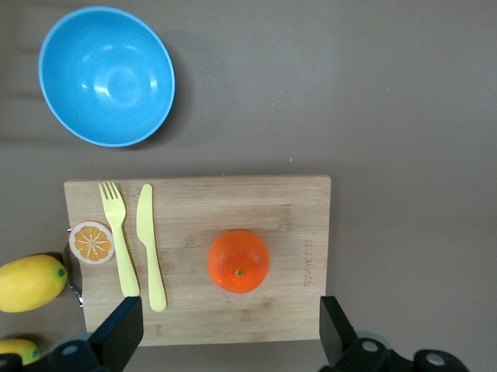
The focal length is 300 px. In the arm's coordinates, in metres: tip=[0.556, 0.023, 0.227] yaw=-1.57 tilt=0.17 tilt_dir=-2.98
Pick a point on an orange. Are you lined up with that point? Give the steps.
Orange: at (238, 260)
Where the gripper would land: (237, 195)
Error right in the image ≈ 0.000 m
Error up in the image ≈ -0.060 m
Image right, in the arm's axes = (cos(yaw), sin(yaw)) = (cos(-1.57), sin(-1.57)) = (0.001, -1.000)
Image up, in the arm's axes = (-sin(yaw), cos(yaw)) = (1.000, 0.001)
Move = error right × image right + error up × image up = 0.000 × (0.001, -1.000) + (-0.060) × (1.000, 0.001) = (-0.060, 0.000) m
Target = tip + move = (0.556, 0.023) + (-0.060, 0.000) = (0.496, 0.023) m
Length of the move = √((-0.060)² + 0.000²) = 0.060 m
Lined up (within 0.02 m)? 0.060 ≥ 0.02, so no
